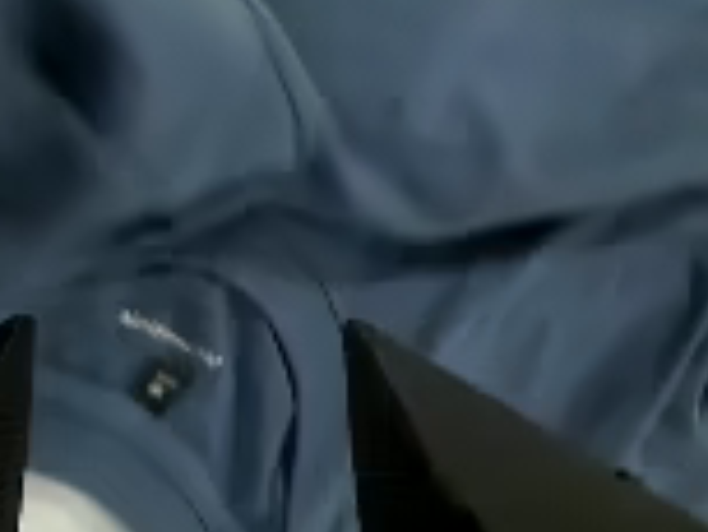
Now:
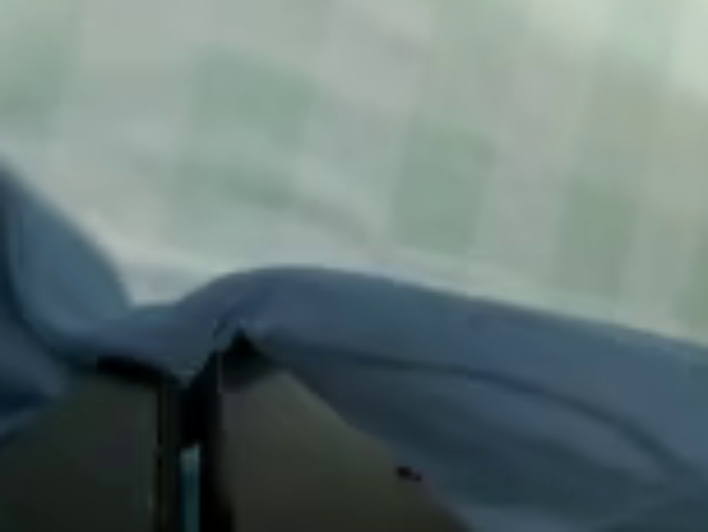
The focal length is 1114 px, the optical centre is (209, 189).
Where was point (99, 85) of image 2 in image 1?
out of view
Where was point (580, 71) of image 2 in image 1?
out of view
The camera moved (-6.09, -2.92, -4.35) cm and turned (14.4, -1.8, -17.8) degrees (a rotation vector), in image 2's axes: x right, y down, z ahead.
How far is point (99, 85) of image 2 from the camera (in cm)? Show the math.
Match in image 1: out of view, so can't triangulate
Depth by eye ≈ 28.9 cm
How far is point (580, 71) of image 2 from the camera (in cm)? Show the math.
Match in image 1: out of view, so can't triangulate
Depth by eye ≈ 38.0 cm
